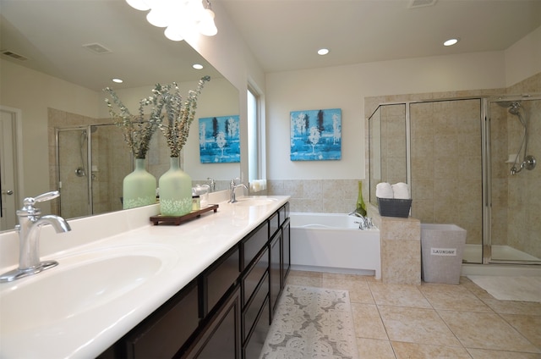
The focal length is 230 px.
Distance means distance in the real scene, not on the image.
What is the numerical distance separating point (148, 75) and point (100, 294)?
3.40 ft

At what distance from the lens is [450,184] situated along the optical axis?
2945 mm

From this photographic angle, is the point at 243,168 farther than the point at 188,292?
Yes

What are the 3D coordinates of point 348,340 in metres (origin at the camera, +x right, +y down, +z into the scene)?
(0.50, 1.02, 1.48)

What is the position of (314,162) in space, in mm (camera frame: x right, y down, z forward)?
(628, -238, 3365)

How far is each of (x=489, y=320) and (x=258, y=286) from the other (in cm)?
170

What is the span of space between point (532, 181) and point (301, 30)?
3005 millimetres

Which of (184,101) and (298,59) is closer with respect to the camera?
(184,101)

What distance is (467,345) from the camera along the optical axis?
1.41 meters

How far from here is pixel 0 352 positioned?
0.31m

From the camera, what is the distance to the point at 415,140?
119 inches

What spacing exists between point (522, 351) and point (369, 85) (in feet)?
9.66

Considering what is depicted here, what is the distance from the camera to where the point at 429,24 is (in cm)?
240

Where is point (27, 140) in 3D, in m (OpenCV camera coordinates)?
(-0.74, -0.12, 0.71)

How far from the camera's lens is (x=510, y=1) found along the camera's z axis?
2.08m

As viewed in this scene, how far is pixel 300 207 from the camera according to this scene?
133 inches

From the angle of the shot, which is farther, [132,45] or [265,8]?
[265,8]

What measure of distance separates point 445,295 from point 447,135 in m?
1.97

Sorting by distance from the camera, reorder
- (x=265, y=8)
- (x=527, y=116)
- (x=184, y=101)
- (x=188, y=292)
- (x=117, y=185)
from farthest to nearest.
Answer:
(x=527, y=116)
(x=265, y=8)
(x=184, y=101)
(x=117, y=185)
(x=188, y=292)

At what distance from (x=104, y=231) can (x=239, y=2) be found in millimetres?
2114

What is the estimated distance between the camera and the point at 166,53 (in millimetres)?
1372

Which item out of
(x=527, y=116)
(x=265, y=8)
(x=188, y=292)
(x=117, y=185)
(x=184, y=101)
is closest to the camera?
(x=188, y=292)

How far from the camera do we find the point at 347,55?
3.01 meters
